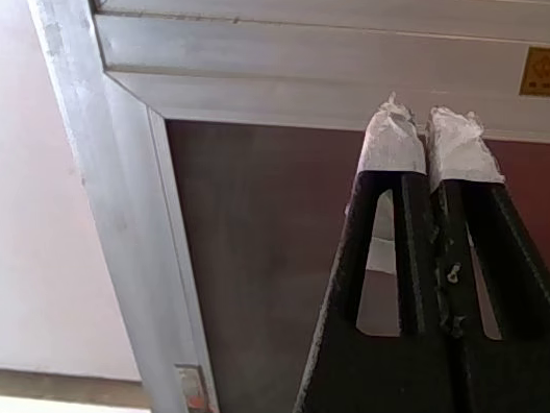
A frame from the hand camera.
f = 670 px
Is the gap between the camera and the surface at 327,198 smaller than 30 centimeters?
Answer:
nope
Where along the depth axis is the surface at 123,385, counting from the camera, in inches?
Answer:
Approximately 43.9 inches.
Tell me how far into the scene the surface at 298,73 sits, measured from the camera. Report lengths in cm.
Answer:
Depth: 41.6 centimeters.
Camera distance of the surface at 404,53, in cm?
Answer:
Looks like 39.4 centimeters.
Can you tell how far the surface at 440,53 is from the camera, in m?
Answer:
Roughly 0.390 meters.
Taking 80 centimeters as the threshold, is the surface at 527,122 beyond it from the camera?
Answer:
nope
